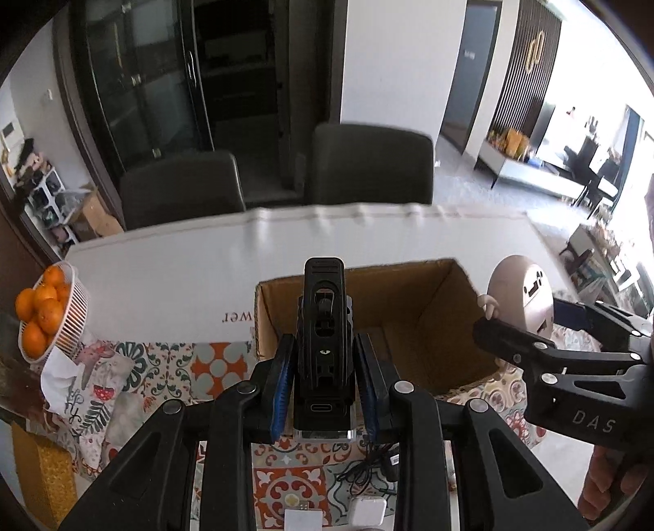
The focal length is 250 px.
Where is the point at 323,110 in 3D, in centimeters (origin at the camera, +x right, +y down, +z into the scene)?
(-0.3, -90.9, 114.5)

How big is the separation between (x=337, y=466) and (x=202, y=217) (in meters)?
0.59

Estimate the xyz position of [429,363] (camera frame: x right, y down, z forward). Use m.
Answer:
(0.158, 0.129, 0.340)

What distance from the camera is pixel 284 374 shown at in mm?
87

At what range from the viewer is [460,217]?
1.826 feet

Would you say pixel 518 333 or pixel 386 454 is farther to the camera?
pixel 386 454

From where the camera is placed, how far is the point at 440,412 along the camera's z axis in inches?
2.73

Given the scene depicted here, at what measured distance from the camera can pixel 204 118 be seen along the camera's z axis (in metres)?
1.04

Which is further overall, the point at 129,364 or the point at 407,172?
the point at 407,172

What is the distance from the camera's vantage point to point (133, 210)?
520 millimetres

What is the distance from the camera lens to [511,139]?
1646 millimetres

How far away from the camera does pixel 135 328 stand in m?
0.36

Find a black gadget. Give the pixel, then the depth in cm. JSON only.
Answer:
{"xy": [324, 347], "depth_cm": 9.2}

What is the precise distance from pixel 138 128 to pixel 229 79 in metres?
1.78

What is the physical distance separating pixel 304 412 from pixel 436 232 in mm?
523

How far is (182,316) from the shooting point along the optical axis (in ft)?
1.25

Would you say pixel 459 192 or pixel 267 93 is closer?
pixel 459 192

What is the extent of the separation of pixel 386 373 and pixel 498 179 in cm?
271.5
